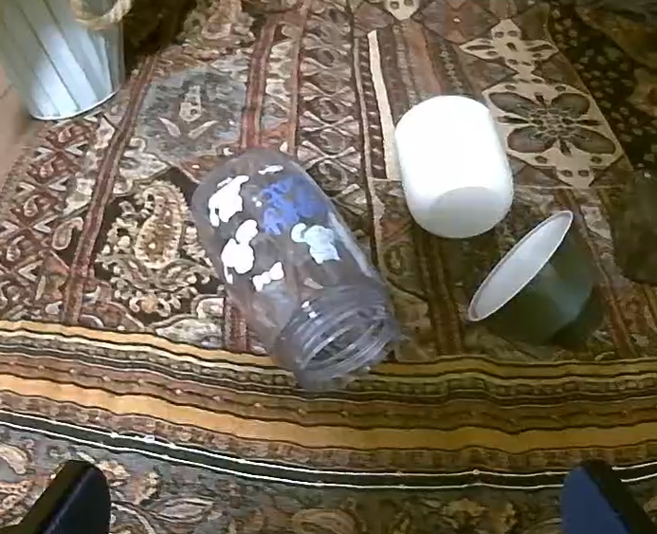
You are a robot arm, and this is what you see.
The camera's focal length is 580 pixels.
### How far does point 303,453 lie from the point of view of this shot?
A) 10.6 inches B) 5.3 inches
A

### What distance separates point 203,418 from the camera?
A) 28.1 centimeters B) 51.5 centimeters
A

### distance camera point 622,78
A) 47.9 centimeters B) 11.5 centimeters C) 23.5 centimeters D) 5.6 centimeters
A

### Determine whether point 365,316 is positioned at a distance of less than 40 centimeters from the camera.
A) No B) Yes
B

